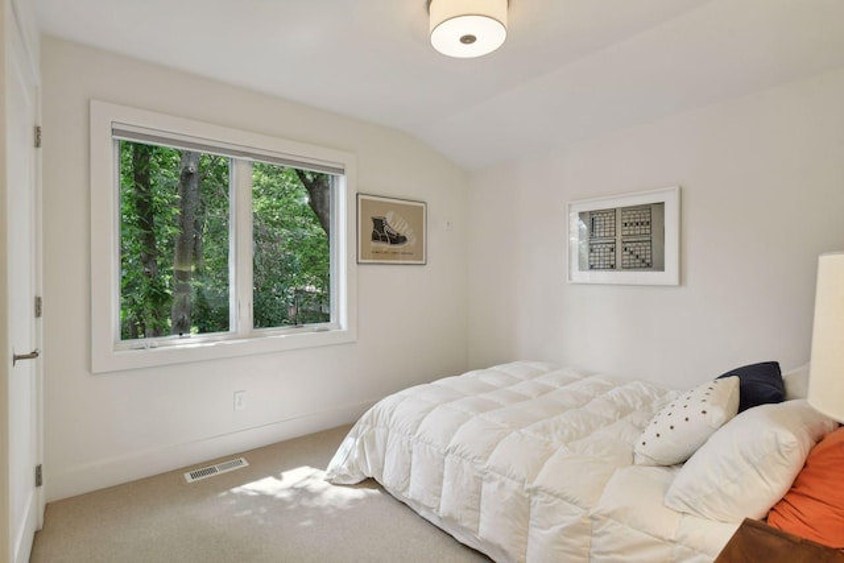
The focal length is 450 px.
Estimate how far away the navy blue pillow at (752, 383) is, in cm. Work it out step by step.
Opposite edges: (716, 379), (779, 363)
Physical span ≈ 26.7 cm
Apparent span = √((779 - 716)² + (379 - 363)²) = 65 px
Distance from the camera = focal length · physical span / apparent span = 450 · 26.7 / 65 = 184.8 cm
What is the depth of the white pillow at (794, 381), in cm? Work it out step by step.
Opposite edges: (805, 363), (805, 398)
Physical span ≈ 15.4 cm
Apparent span = 398 - 363 = 35 px
Distance from the camera = focal length · physical span / apparent span = 450 · 15.4 / 35 = 198.0 cm
